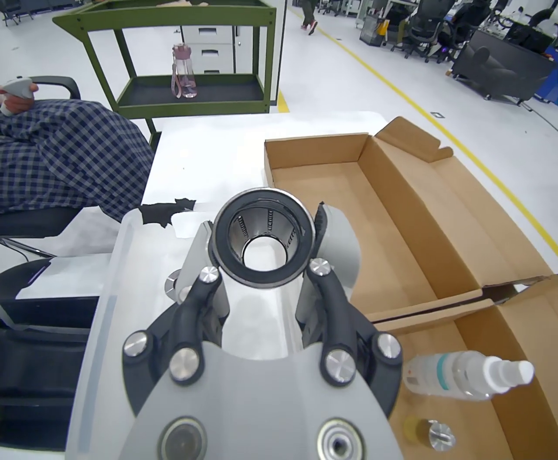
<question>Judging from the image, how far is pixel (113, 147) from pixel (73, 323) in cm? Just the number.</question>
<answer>50.7</answer>
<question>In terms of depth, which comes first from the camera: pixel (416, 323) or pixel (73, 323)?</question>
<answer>pixel (416, 323)</answer>
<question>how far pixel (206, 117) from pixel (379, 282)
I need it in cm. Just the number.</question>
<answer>55.6</answer>
